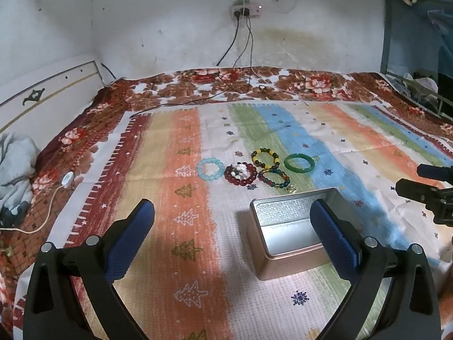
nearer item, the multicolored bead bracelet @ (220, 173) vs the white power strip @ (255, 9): The multicolored bead bracelet.
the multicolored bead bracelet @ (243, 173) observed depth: 412 millimetres.
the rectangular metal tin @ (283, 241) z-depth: 238 millimetres.
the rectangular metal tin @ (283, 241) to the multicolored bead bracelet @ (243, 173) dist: 194 millimetres.
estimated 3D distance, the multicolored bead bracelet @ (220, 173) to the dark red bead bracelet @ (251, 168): 70 millimetres.
